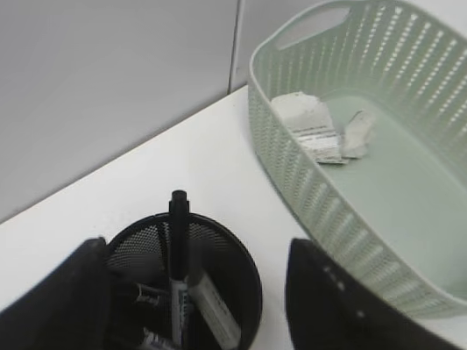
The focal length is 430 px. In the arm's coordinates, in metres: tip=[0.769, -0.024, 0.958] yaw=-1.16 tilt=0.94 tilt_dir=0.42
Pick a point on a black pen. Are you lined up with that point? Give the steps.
Black pen: at (177, 257)
Where the gripper would land if it went straight down: (195, 342)
Gap right in the picture: about -0.009 m
Gap up in the picture: about 0.038 m
Picture right, in the arm's axes = (cos(yaw), sin(yaw)) = (cos(-1.16), sin(-1.16)) = (0.399, -0.917)
Picture up, in the arm's axes = (-sin(yaw), cos(yaw)) = (0.917, 0.399)
Move = gap right * picture right + gap up * picture up = -0.009 * (0.399, -0.917) + 0.038 * (0.917, 0.399) = (0.031, 0.023) m
Goal = tip + move = (0.769, -0.024) + (0.031, 0.023) = (0.800, -0.001) m
Distance to move = sqrt(0.031^2 + 0.023^2) = 0.039 m
Lined up (within 0.02 m)? 0.039 >= 0.02, so no
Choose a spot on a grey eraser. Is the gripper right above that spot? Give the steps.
Grey eraser: at (215, 310)
Where the gripper would land if it went straight down: (195, 342)
Gap right in the picture: about 0.009 m
Gap up in the picture: about 0.013 m
Picture right, in the arm's axes = (cos(yaw), sin(yaw)) = (cos(-1.16), sin(-1.16)) = (0.399, -0.917)
Picture up, in the arm's axes = (-sin(yaw), cos(yaw)) = (0.917, 0.399)
Move = gap right * picture right + gap up * picture up = 0.009 * (0.399, -0.917) + 0.013 * (0.917, 0.399) = (0.016, -0.003) m
Goal = tip + move = (0.769, -0.024) + (0.016, -0.003) = (0.785, -0.027) m
Distance to move = sqrt(0.016^2 + (-0.003)^2) = 0.016 m
Lined up (within 0.02 m)? 0.016 < 0.02, so yes
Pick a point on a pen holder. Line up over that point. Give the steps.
Pen holder: at (244, 260)
Where the gripper would land if it went straight down: (195, 342)
Gap right in the picture: about 0.024 m
Gap up in the picture: about 0.034 m
Picture right, in the arm's axes = (cos(yaw), sin(yaw)) = (cos(-1.16), sin(-1.16)) = (0.399, -0.917)
Picture up, in the arm's axes = (-sin(yaw), cos(yaw)) = (0.917, 0.399)
Move = gap right * picture right + gap up * picture up = 0.024 * (0.399, -0.917) + 0.034 * (0.917, 0.399) = (0.041, -0.008) m
Goal = tip + move = (0.769, -0.024) + (0.041, -0.008) = (0.810, -0.032) m
Distance to move = sqrt(0.041^2 + (-0.008)^2) = 0.042 m
Lined up already (within 0.02 m)? 0.042 >= 0.02, so no
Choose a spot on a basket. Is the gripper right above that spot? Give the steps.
Basket: at (396, 231)
Where the gripper would land if it went straight down: (195, 342)
Gap right in the picture: about 0.148 m
Gap up in the picture: about 0.092 m
Picture right, in the arm's axes = (cos(yaw), sin(yaw)) = (cos(-1.16), sin(-1.16)) = (0.399, -0.917)
Picture up, in the arm's axes = (-sin(yaw), cos(yaw)) = (0.917, 0.399)
Move = gap right * picture right + gap up * picture up = 0.148 * (0.399, -0.917) + 0.092 * (0.917, 0.399) = (0.143, -0.099) m
Goal = tip + move = (0.769, -0.024) + (0.143, -0.099) = (0.912, -0.123) m
Distance to move = sqrt(0.143^2 + (-0.099)^2) = 0.174 m
Lined up (within 0.02 m)? 0.174 >= 0.02, so no
